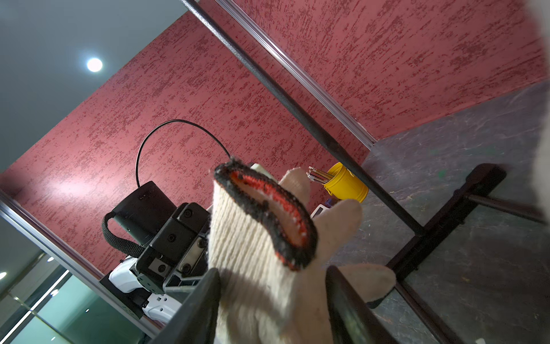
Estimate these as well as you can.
Before approaching the dirty cream glove near x=270, y=248, the arm must first move 0.1 centimeters to the left and 2.2 centimeters up.
